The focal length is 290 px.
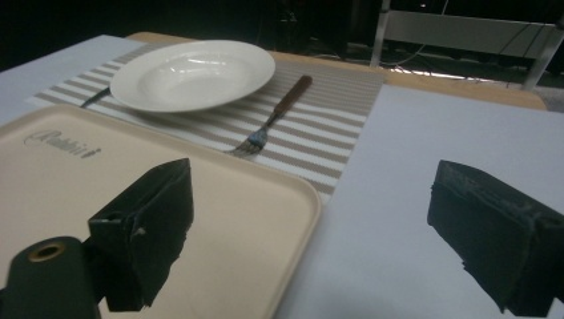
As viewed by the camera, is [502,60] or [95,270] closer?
[95,270]

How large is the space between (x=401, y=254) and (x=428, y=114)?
0.669ft

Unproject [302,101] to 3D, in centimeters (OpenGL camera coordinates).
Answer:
(2.8, 7.5, -37.9)

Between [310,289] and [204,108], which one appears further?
[204,108]

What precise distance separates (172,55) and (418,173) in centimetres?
38.1

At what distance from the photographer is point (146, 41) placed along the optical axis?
572 millimetres

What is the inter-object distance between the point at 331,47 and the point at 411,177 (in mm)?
1775

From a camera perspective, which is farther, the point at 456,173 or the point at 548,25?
the point at 548,25

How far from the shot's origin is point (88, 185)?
27.2 centimetres

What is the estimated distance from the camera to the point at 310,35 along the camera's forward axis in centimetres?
206.9

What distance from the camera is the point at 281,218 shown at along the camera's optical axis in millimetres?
237

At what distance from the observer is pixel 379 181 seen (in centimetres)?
26.7

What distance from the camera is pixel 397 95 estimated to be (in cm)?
38.5

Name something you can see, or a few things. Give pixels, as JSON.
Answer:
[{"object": "tray", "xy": [133, 178]}]

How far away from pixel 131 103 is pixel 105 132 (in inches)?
1.93

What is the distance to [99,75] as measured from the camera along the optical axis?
1.510 ft

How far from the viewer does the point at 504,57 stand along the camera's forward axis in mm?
1724

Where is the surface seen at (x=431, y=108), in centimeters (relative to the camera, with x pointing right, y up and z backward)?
(18.7, 6.3, -35.9)
